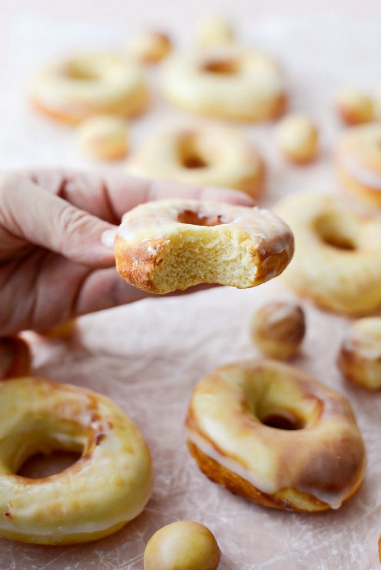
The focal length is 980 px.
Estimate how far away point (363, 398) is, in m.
0.503
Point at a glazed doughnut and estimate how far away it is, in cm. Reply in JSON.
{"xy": [275, 437], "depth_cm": 44.3}
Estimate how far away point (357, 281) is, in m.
0.547
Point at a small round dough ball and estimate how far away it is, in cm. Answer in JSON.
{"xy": [278, 329], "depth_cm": 51.2}
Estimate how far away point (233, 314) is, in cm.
55.9
